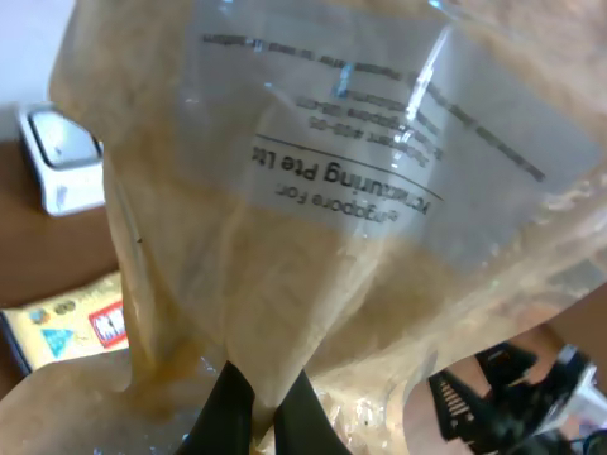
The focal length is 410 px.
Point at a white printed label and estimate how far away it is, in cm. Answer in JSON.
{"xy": [359, 120], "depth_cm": 9.3}
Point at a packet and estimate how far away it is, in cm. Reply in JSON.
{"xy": [385, 157], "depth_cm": 9.2}
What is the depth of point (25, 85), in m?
0.516
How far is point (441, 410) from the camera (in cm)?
42.5
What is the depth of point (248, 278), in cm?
9.9
